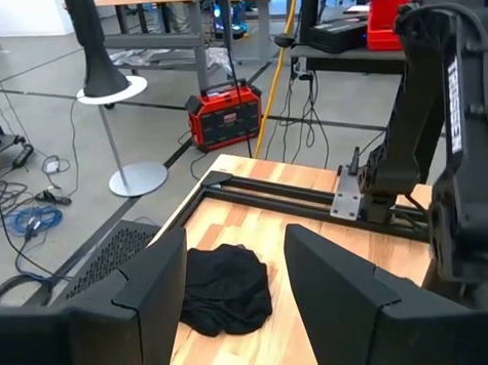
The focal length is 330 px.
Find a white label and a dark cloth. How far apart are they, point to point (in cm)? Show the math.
White label: pixel (452, 71), depth ≈ 31.1 cm
Dark cloth: pixel (226, 303), depth ≈ 54.1 cm
Offset in the image plane ≈ 36.4 cm
Depth offset = 54.1 − 31.1 = 23.0 cm
Total distance = √(offset in the image plane² + depth offset²) = √(36.4² + 23.0²) = 43.1 cm
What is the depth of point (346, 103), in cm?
294.1
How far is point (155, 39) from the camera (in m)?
2.712
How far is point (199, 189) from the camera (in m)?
0.795
